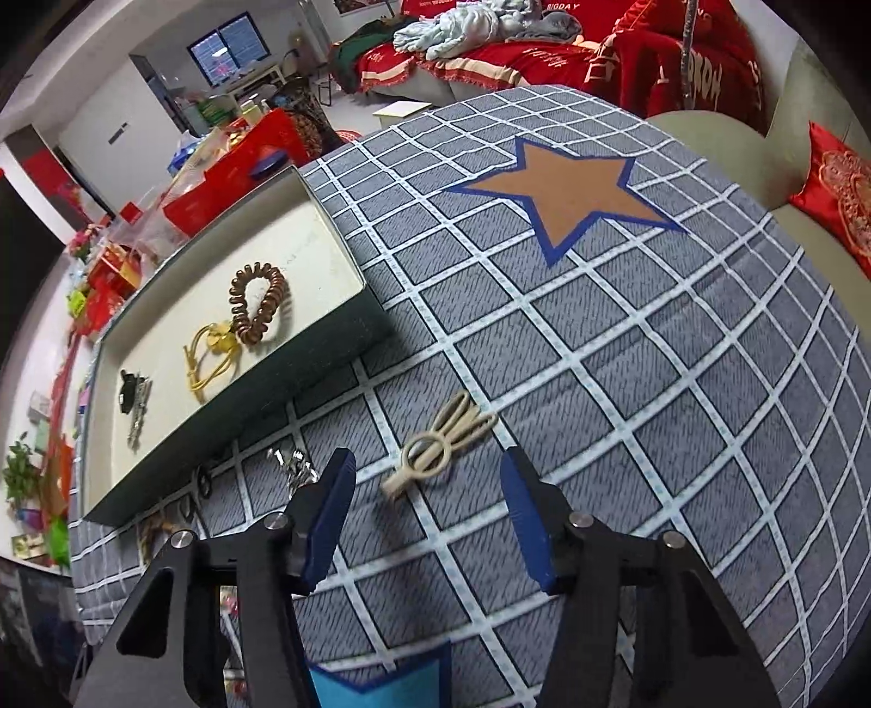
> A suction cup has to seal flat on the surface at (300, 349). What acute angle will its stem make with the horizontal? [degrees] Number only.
0
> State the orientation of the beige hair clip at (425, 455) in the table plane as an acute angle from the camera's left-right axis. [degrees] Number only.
45
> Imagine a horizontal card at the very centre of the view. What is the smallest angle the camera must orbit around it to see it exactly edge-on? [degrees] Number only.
58
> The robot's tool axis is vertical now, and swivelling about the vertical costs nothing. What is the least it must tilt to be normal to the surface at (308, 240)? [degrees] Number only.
1
